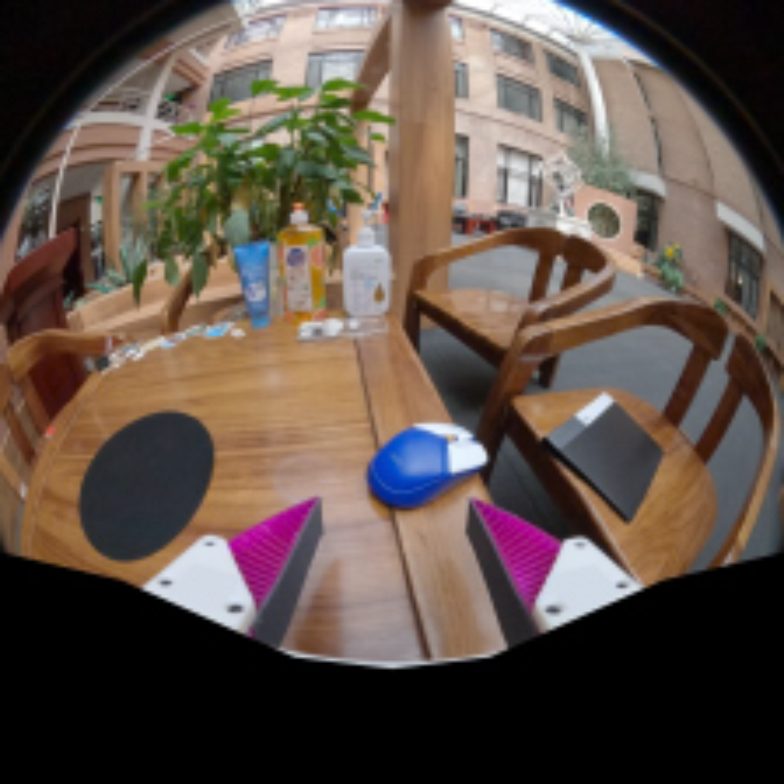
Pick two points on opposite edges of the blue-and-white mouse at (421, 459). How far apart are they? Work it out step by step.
Actual size ≈ 5.4 cm
Edges: (406, 433), (439, 490)
Size in the image = sqrt((439 - 406)^2 + (490 - 433)^2) = 66 px
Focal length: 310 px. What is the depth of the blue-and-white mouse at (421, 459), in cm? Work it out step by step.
Depth = focal length * actual size / size in the image = 310 * 5.4 / 66 = 25.4 cm
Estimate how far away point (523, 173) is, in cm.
515.6
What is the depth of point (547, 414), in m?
0.585
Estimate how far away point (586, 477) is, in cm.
42.9
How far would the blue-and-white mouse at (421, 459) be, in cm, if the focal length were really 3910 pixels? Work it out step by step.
Depth = focal length * actual size / size in the image = 3910 * 5.4 / 66 = 319.9 cm
